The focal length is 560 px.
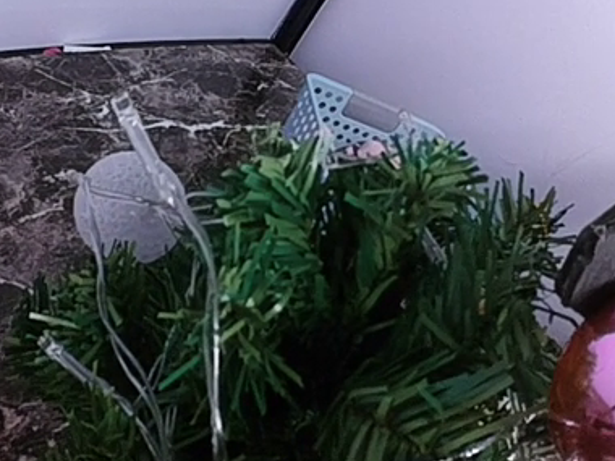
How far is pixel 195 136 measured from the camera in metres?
0.573

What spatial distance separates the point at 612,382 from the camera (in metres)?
0.087

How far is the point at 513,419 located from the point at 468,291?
34mm

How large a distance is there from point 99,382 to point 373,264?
0.078 meters

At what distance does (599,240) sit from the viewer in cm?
8.9

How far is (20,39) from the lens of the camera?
1.735 feet

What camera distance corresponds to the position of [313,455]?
0.132 meters

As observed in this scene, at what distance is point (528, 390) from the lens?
0.114 m

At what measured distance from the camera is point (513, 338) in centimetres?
11.8

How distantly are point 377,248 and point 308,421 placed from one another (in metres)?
0.048

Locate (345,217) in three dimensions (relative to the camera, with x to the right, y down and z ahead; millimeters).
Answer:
(10, -4, 151)

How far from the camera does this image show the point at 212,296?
112mm

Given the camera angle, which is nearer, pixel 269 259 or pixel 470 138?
pixel 269 259

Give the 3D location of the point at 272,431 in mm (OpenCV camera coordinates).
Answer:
(-9, 51, 135)

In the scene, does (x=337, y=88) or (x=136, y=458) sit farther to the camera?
(x=337, y=88)

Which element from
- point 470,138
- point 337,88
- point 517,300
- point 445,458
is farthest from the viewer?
point 470,138

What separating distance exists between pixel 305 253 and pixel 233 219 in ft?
0.072

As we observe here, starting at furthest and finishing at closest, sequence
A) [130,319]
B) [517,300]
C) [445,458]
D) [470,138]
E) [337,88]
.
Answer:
[470,138], [337,88], [130,319], [517,300], [445,458]

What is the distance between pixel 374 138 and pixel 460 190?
56.3cm

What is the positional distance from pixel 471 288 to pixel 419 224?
0.072ft

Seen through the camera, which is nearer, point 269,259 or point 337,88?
point 269,259

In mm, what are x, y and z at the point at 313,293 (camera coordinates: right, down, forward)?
(1, 16, 143)

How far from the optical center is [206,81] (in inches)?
25.73
